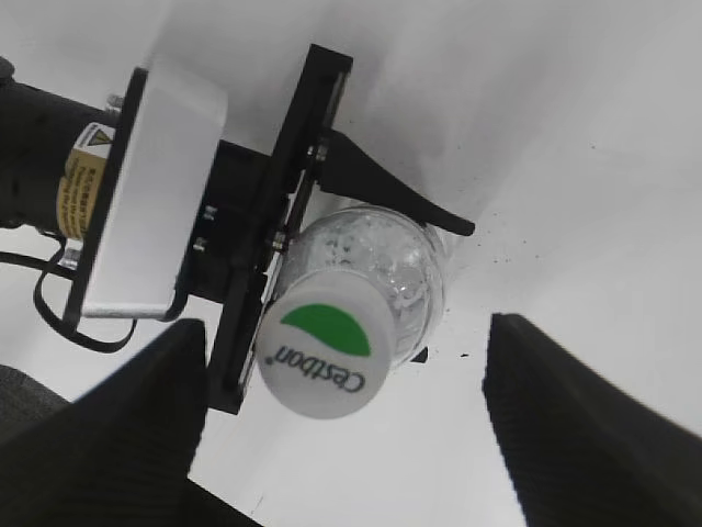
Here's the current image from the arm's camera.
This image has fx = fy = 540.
### Identify the one closer to the camera: point 431,502 or the cap at 324,343.
the cap at 324,343

### From this vantage point, how far off is point 150,479 in inches?
3.6 inches

### Estimate how far from the lens point 167,160 is. Measure in inches.
5.6 inches

### How far is the cap at 324,343 located from point 373,245 in inches?
2.3 inches

